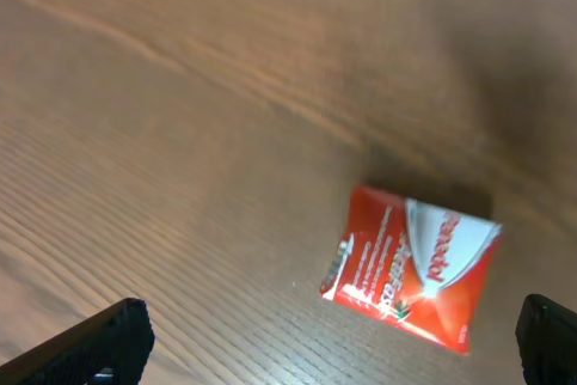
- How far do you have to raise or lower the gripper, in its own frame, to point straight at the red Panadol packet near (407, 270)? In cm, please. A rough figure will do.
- It's 6 centimetres down in the gripper's frame.
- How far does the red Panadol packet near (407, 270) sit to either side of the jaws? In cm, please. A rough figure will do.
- That's 5 centimetres to the right.
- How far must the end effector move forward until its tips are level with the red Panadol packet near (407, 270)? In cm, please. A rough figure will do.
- Roughly 10 centimetres.
